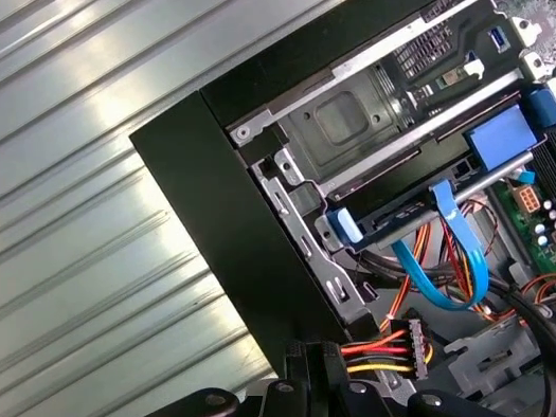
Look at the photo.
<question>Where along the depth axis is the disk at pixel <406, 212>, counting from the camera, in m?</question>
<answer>It's 0.20 metres away.</answer>
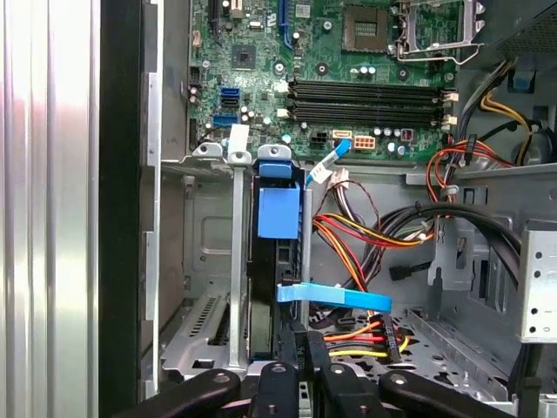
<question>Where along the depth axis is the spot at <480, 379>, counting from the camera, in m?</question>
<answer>It's 0.21 metres away.</answer>
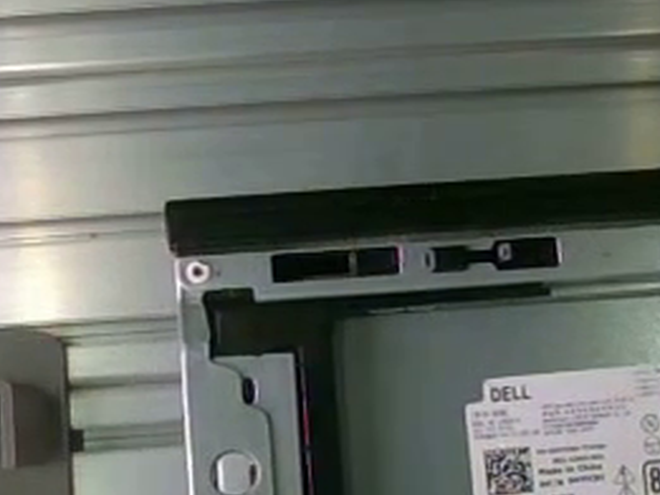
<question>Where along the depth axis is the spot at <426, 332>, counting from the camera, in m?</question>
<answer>It's 0.22 metres away.</answer>
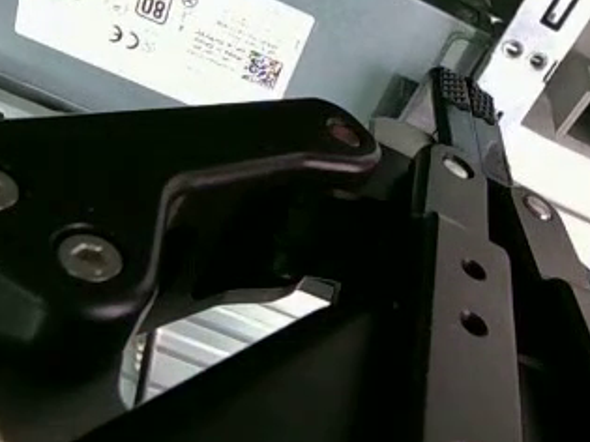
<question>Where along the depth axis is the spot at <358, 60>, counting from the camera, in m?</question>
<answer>It's 0.21 metres away.</answer>
